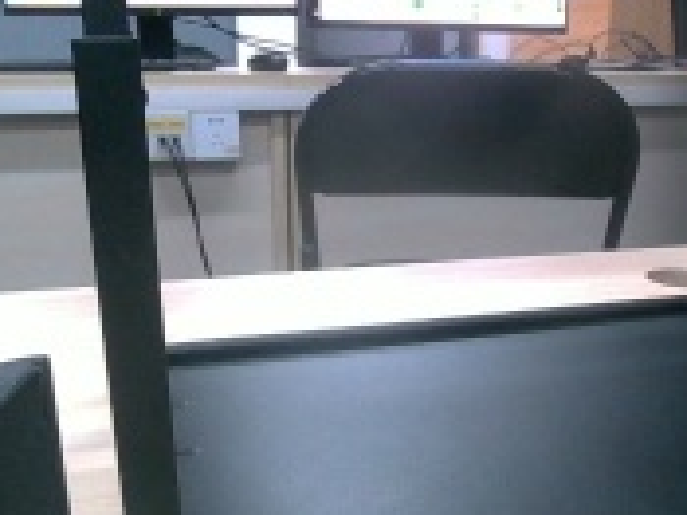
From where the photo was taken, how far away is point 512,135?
114.8 cm

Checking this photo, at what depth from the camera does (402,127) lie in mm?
1142

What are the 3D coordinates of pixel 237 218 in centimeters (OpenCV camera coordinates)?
(-19.6, -7.0, 161.7)

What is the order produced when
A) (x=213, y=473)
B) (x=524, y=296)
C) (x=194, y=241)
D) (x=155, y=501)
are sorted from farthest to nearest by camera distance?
1. (x=194, y=241)
2. (x=524, y=296)
3. (x=213, y=473)
4. (x=155, y=501)

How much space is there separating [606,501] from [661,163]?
157.9 cm

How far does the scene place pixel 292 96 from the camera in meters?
1.590

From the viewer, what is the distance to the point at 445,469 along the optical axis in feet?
1.114

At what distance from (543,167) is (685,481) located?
0.889m

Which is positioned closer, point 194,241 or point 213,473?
point 213,473

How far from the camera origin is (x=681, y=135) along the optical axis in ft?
5.755

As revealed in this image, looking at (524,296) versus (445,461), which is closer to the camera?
(445,461)

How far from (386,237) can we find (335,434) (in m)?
1.274

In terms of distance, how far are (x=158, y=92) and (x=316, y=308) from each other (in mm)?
1039

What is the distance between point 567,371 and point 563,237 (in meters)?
1.336

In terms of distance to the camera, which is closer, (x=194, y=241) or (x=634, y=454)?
(x=634, y=454)

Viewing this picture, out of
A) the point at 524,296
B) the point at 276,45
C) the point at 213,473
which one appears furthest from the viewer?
the point at 276,45

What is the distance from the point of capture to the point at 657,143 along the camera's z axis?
1747mm

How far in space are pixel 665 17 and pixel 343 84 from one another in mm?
1262

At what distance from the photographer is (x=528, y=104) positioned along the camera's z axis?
1.124 meters

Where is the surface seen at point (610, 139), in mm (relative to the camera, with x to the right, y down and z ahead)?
(359, -157, 1150)

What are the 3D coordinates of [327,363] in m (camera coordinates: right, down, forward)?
(-0.008, 0.059, 0.466)

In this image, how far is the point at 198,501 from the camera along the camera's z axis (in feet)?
1.030

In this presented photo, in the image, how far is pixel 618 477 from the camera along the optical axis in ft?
1.075
